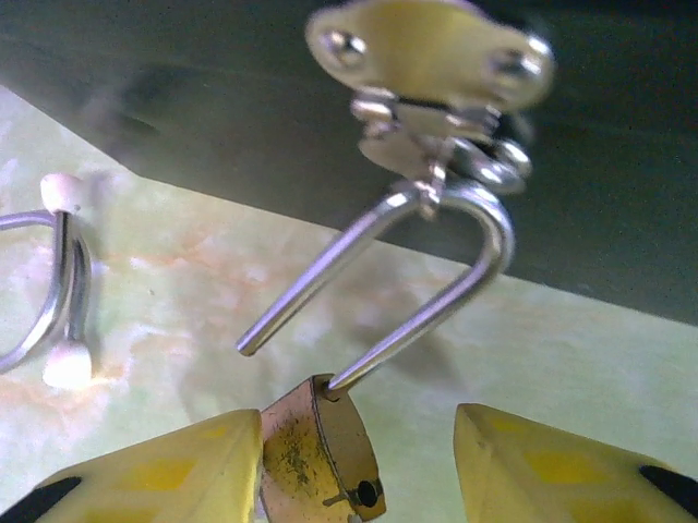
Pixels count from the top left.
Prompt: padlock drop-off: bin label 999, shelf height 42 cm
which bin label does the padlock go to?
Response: The padlock goes to bin label 999.

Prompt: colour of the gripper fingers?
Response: Yellow

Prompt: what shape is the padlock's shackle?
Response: It's a long U shape.

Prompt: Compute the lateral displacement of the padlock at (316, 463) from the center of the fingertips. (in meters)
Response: left 0.009 m

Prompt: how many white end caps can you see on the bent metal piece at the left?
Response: There are two white end caps.

